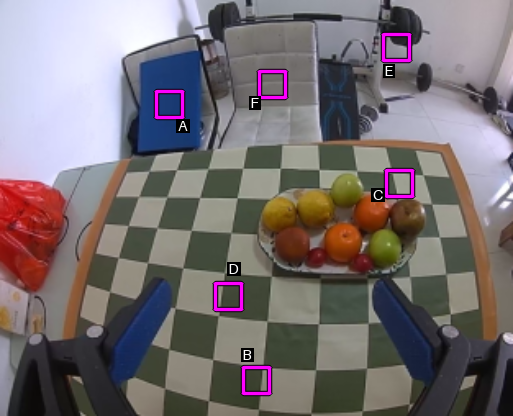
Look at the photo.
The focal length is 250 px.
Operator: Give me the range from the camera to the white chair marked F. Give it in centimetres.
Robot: ~101.8 cm
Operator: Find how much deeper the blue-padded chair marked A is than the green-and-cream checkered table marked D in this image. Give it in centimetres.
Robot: ~55.5 cm
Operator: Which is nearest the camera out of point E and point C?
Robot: point C
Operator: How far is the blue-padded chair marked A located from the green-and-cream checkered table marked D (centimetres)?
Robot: ~87.5 cm
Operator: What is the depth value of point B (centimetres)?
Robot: ~30.9 cm
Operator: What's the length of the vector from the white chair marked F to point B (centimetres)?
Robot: ~109.2 cm
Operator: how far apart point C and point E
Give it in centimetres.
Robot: ~204.2 cm
